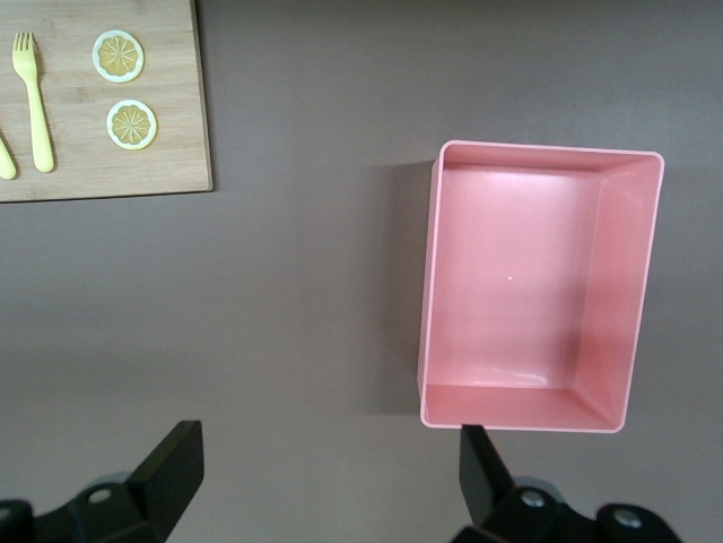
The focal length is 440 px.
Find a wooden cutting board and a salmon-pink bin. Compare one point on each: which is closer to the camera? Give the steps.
Wooden cutting board: pixel (125, 174), depth ≈ 54.0 cm
Salmon-pink bin: pixel (432, 284), depth ≈ 47.8 cm
Depths: 47.8 < 54.0
Answer: salmon-pink bin
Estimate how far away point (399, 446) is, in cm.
61.4
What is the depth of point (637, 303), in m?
0.490
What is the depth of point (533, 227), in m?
0.567
